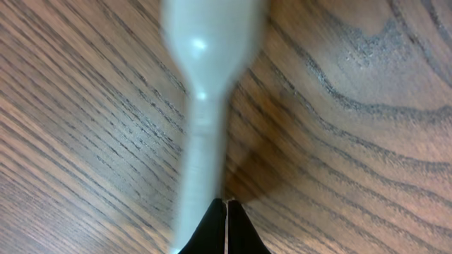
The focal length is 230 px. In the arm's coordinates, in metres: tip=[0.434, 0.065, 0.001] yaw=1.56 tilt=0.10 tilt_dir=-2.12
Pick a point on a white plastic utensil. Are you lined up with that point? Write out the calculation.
White plastic utensil: pixel (212, 27)
Where the gripper would land: (226, 196)
Error right in the image ≈ -0.005 m
Error up in the image ≈ 0.070 m
Image right, in the arm's axes = (cos(yaw), sin(yaw)) = (cos(1.56), sin(1.56)) = (0.011, 1.000)
Image up, in the arm's axes = (-sin(yaw), cos(yaw)) = (-1.000, 0.011)
Move = error right × image right + error up × image up = -0.005 × (0.011, 1.000) + 0.070 × (-1.000, 0.011) = (-0.070, -0.004) m
Target = tip + move = (0.434, 0.065) + (-0.070, -0.004) = (0.364, 0.061) m
Length of the move = √((-0.070)² + (-0.004)²) = 0.070 m
Lined up (within 0.02 m)? 0.070 ≥ 0.02, so no
